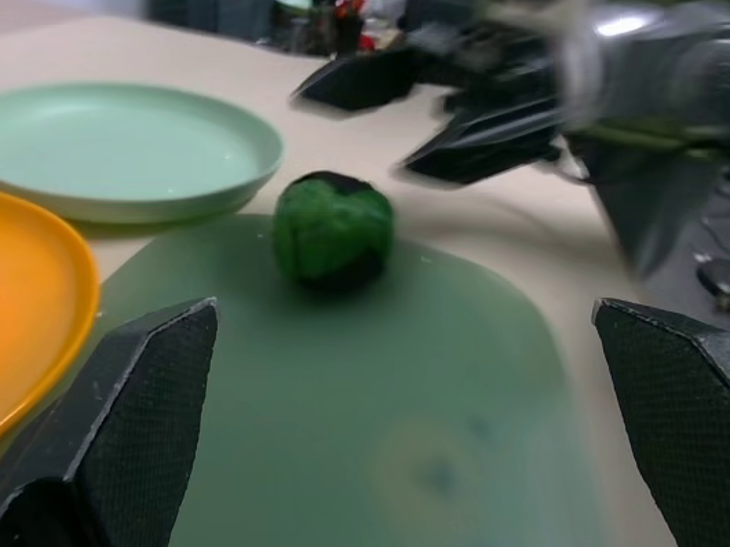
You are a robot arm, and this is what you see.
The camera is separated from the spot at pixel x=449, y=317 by 26.5 cm.
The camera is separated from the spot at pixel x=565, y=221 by 39.7 cm.
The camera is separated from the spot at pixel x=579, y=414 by 22.8 cm.
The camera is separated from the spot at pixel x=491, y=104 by 25.1 cm.
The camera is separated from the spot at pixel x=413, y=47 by 25.9 cm.
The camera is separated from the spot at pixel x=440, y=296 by 27.8 cm.
